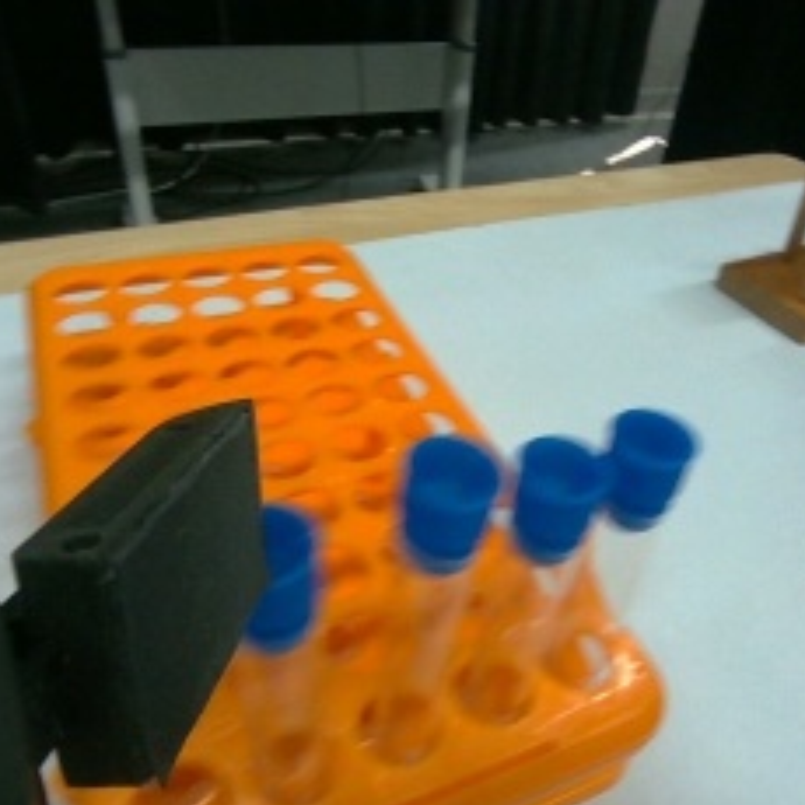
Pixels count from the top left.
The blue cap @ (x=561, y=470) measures 0.015 m across.
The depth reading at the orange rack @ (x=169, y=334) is 0.266 m.
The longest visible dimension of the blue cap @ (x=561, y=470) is 0.021 m.
